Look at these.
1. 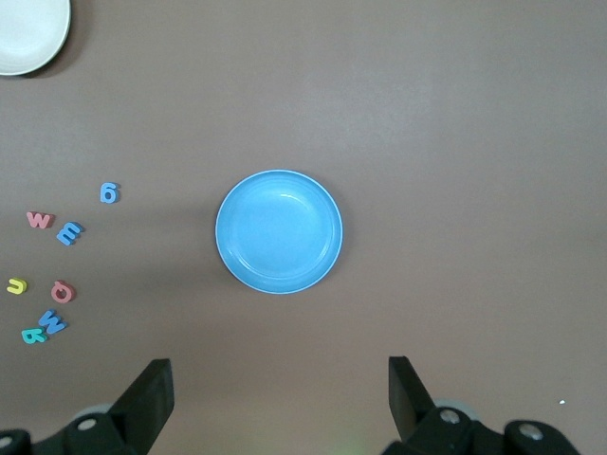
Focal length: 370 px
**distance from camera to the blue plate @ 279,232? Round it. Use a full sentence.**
Along the camera's viewing axis, the blue plate @ 279,232 is 59 cm out.

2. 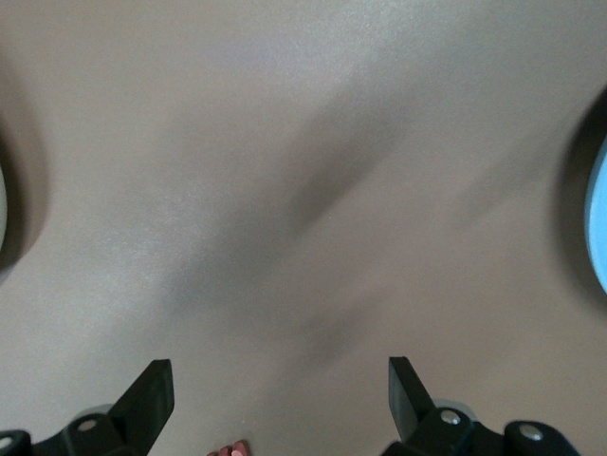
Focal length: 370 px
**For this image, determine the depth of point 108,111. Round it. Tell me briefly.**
The camera sees point 108,111 at a depth of 20 cm.

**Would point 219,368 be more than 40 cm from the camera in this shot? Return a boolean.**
False

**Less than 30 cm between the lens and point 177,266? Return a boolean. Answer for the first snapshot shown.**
False

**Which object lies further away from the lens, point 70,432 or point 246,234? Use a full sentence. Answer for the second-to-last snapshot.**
Of point 70,432 and point 246,234, the more remote from the camera is point 246,234.

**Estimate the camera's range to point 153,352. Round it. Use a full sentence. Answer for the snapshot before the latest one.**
The distance between the camera and point 153,352 comes out to 63 cm.

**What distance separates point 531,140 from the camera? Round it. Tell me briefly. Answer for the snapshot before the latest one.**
The camera is separated from point 531,140 by 57 cm.

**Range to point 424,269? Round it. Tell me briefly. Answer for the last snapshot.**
The z-distance from the camera to point 424,269 is 23 cm.

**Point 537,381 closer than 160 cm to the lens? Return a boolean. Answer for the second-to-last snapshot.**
True

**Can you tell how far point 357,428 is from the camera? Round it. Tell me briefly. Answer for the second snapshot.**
The depth of point 357,428 is 28 cm.

